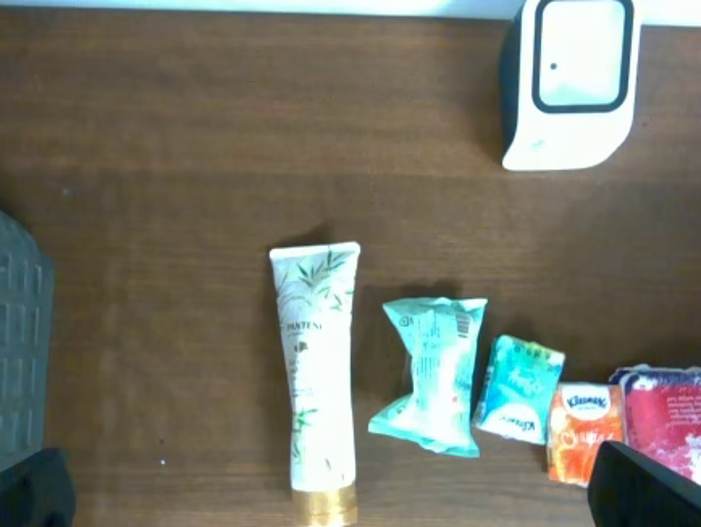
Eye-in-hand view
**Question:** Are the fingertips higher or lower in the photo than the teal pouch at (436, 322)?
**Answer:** lower

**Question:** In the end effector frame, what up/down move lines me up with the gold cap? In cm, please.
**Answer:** 23.6 cm down

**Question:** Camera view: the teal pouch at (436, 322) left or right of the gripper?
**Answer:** right

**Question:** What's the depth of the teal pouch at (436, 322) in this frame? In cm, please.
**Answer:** 39.9 cm

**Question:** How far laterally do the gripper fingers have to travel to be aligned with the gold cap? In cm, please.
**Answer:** 0.7 cm left

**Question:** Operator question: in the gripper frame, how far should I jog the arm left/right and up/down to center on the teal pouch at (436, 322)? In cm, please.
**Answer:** 7.6 cm right / 12.6 cm down

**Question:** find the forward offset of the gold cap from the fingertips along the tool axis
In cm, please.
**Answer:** 19.8 cm

